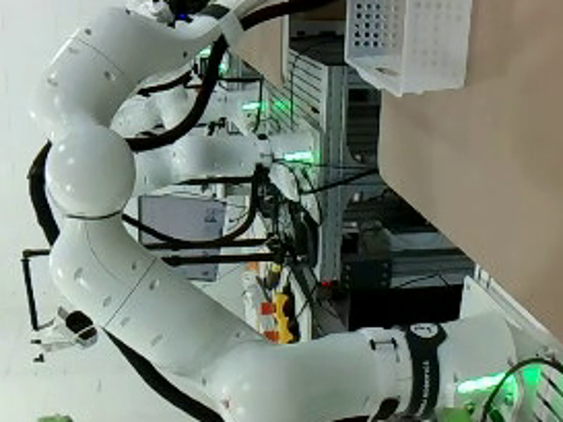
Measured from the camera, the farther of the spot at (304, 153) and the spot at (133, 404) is the spot at (133, 404).
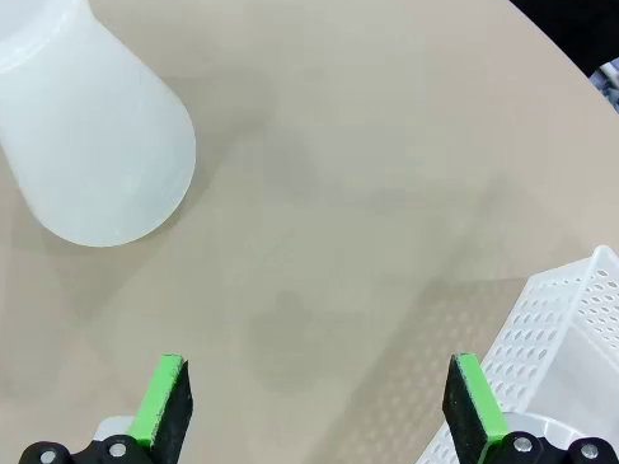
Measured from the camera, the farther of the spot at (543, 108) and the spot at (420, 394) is the spot at (543, 108).
